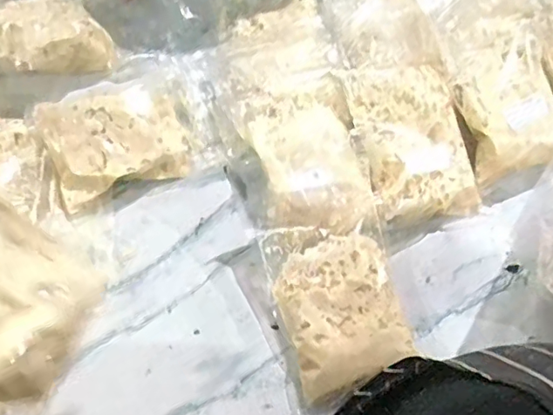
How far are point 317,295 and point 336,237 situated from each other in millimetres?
64

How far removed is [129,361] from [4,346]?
20.6 cm

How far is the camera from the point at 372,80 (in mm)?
580

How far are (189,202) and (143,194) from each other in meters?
0.053

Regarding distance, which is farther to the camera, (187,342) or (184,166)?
(184,166)

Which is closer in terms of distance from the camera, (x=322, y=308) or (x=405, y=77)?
(x=322, y=308)

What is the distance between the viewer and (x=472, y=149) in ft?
1.900

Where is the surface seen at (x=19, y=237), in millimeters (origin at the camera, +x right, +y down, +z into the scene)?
(-174, 20, 359)

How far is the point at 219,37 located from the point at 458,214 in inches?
13.65

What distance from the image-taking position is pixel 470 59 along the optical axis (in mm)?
574

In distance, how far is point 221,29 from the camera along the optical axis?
0.647 m

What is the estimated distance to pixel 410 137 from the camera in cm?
56.3

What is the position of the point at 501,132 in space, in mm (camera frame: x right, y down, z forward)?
(239, -80, 561)

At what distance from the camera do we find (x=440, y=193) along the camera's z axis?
558mm

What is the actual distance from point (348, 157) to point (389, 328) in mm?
180

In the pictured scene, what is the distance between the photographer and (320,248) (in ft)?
1.778

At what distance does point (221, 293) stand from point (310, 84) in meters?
0.247

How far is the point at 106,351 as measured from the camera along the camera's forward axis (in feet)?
1.766

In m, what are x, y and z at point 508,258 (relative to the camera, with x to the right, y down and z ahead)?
(0.246, 0.054, 0.563)

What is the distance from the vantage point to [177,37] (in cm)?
65.0

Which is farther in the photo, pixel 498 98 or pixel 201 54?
pixel 201 54
